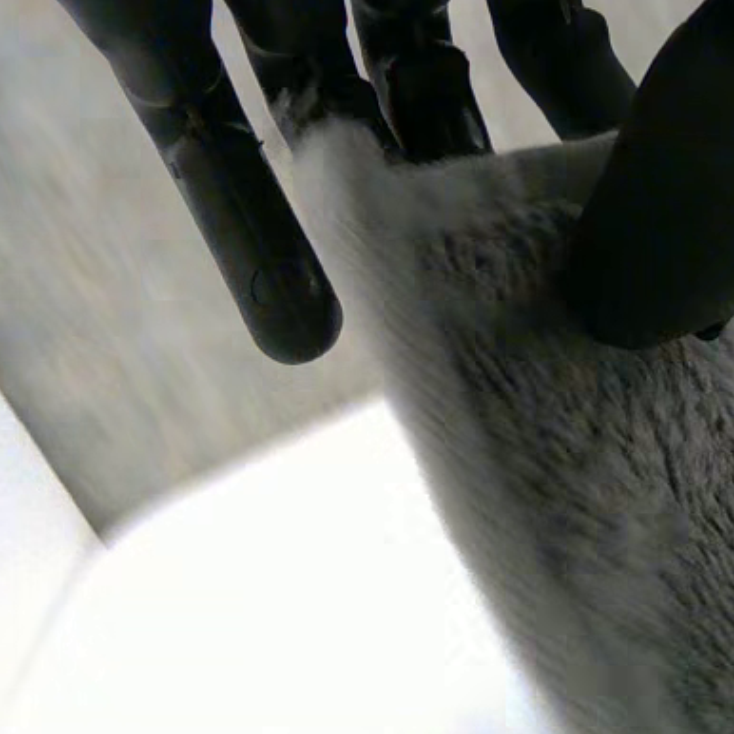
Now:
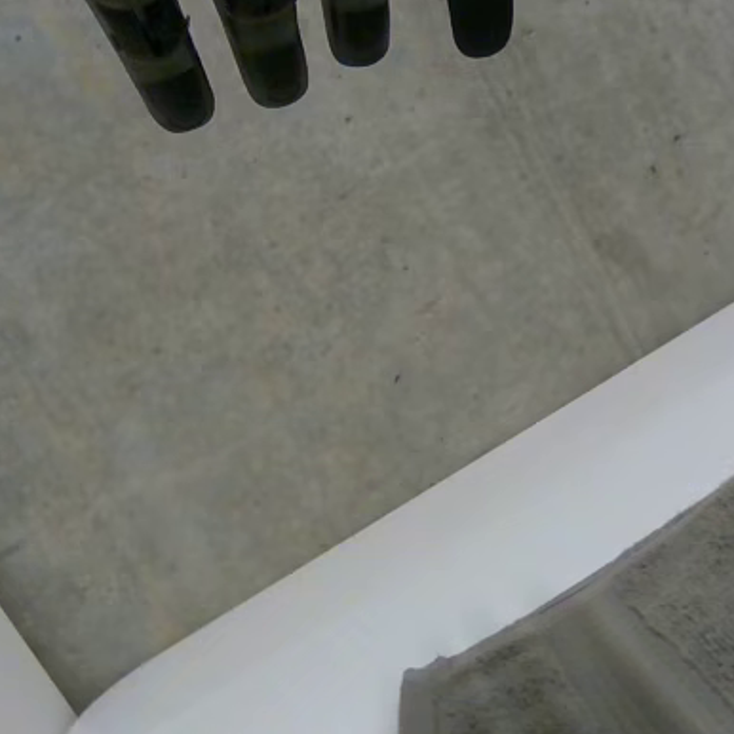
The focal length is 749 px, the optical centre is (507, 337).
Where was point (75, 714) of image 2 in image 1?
[96, 536]
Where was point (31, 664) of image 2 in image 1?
[58, 490]
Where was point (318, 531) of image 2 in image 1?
[324, 396]
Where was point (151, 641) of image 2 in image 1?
[165, 480]
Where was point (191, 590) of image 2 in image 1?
[203, 438]
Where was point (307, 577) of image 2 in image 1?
[313, 437]
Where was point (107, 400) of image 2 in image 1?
[132, 256]
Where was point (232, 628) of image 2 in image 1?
[244, 476]
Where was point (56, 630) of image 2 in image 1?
[78, 462]
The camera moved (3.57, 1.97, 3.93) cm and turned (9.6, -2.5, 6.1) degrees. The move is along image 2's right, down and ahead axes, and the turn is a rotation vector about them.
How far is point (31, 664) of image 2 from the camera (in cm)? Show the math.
In image 1: (58, 490)
Lens distortion: small
With the camera's turn undone = (58, 490) rotated by (-9.6, 2.5, -6.1) degrees = (104, 669)
Disparity in x = 104 - 31 = 73 px
Pixels from centre = 104 - 507 = -403 px
Depth = (focal length · move right - pixels from centre · move ahead) / disparity = (749 · 3.57 - (-403) · 3.93) / 73 = (2673.93 - (-1583.79)) / 73 = 4257.72 / 73 = 58.3 cm
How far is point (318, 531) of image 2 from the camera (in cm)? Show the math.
In image 1: (324, 396)
Lens distortion: small
With the camera's turn undone = (324, 396) rotated by (-9.6, 2.5, -6.1) degrees = (368, 542)
Disparity in x = 368 - 318 = 50 px
Pixels from centre = 368 - 507 = -139 px
Depth = (focal length · move right - pixels from centre · move ahead) / disparity = (749 · 3.57 - (-139) · 3.93) / 50 = (2673.93 - (-546.27)) / 50 = 3220.2 / 50 = 64.4 cm
